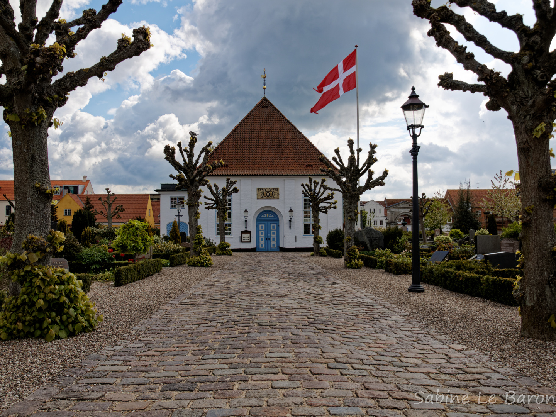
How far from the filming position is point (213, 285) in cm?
1033

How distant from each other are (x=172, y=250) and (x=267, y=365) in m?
16.9

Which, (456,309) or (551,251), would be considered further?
(456,309)

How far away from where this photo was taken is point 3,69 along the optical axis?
561 cm

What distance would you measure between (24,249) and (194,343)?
112 inches

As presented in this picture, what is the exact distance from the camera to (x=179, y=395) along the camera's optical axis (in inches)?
131

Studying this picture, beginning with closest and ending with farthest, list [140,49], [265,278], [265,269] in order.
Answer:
1. [140,49]
2. [265,278]
3. [265,269]

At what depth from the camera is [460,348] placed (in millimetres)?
4825

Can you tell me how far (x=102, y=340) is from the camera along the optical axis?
200 inches

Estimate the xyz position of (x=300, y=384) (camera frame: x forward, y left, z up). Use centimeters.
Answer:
(352, -21, -169)

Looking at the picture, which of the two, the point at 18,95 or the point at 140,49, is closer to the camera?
the point at 18,95

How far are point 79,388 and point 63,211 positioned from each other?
50.0m

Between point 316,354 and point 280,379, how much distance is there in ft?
2.82

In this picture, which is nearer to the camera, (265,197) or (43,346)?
(43,346)

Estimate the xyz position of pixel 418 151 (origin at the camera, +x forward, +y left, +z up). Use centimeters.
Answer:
(960, -364, 148)

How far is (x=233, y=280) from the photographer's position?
36.4ft

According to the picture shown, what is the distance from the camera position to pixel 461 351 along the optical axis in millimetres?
4711

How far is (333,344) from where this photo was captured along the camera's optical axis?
4795 mm

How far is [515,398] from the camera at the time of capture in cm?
336

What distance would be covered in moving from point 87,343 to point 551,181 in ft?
21.4

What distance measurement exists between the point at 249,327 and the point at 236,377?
190cm

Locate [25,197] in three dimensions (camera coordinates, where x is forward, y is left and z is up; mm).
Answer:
(5345, 3746, 168)

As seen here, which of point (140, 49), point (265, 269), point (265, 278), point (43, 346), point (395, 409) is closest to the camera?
point (395, 409)
